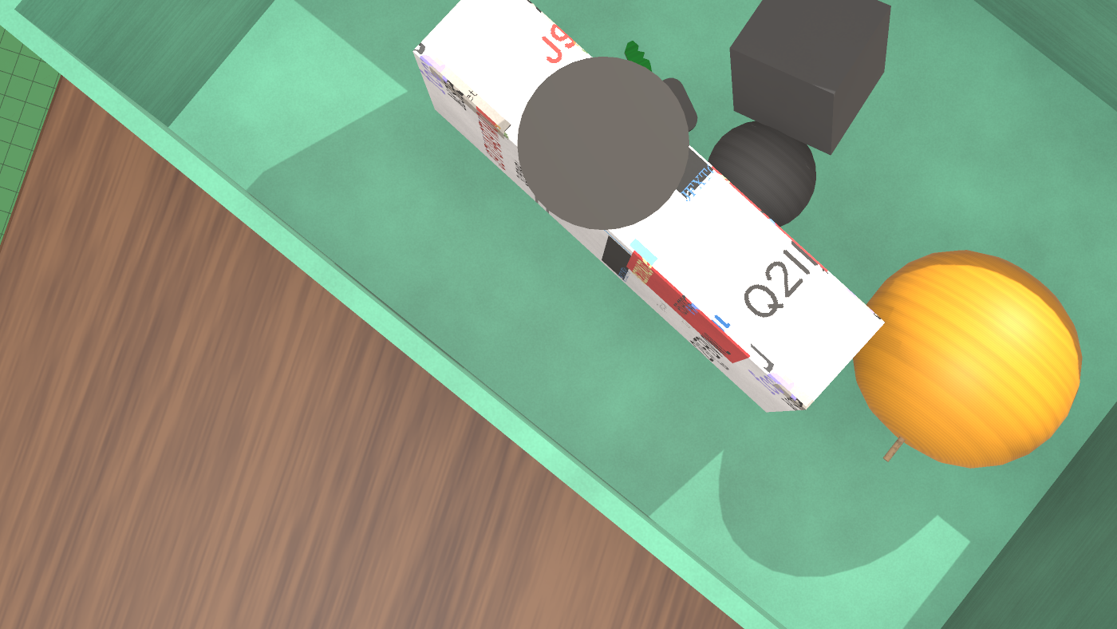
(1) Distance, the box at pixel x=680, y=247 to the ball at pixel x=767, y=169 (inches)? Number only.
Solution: 2.8
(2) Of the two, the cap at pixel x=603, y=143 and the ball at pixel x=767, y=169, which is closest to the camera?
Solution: cap
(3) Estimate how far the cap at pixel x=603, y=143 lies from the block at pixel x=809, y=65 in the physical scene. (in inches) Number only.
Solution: 3.7
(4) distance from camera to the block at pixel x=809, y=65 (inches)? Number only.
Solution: 20.1
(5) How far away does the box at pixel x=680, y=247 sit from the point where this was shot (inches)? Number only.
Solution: 19.2
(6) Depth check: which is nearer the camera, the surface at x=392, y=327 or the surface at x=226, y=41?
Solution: surface at x=392, y=327
